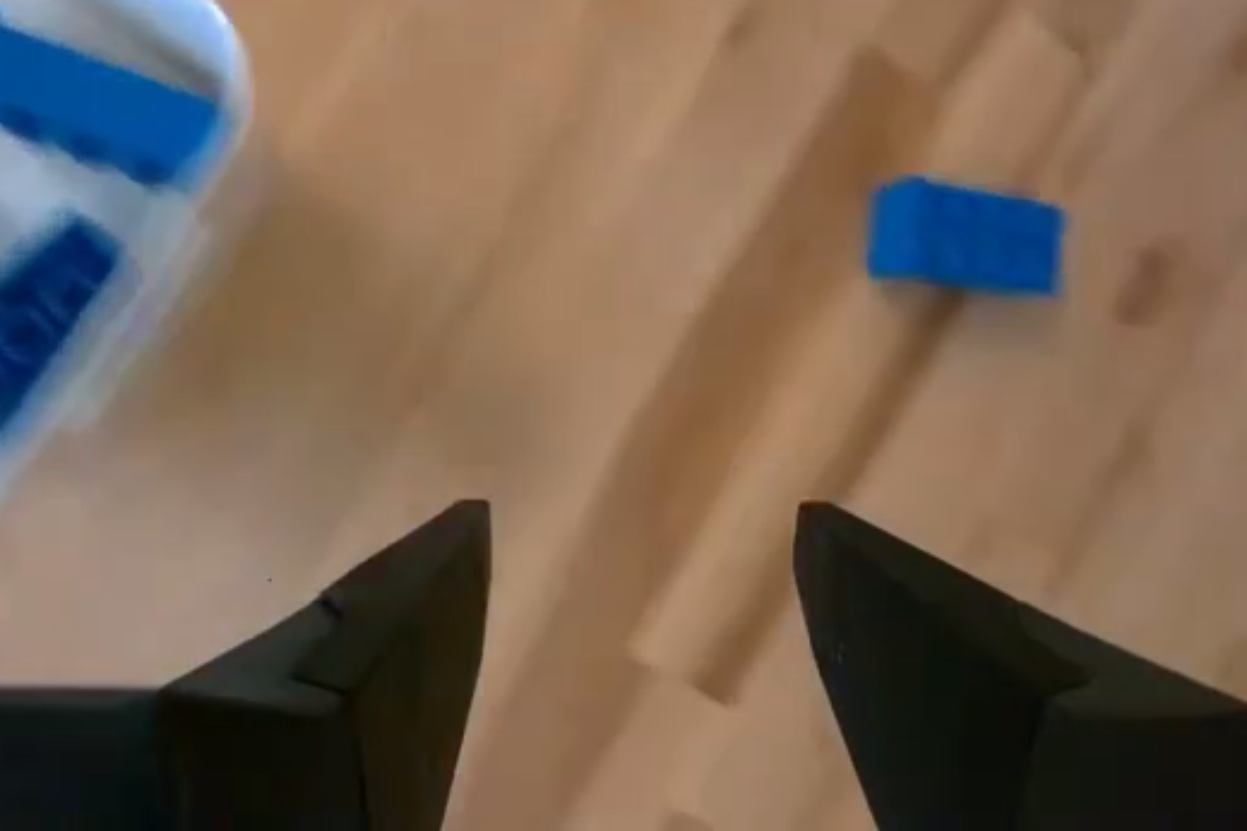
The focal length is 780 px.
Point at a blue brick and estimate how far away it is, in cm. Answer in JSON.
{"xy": [969, 231], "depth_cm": 26.2}
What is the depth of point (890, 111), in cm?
27.6
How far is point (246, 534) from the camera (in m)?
0.240
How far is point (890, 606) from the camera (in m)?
0.080
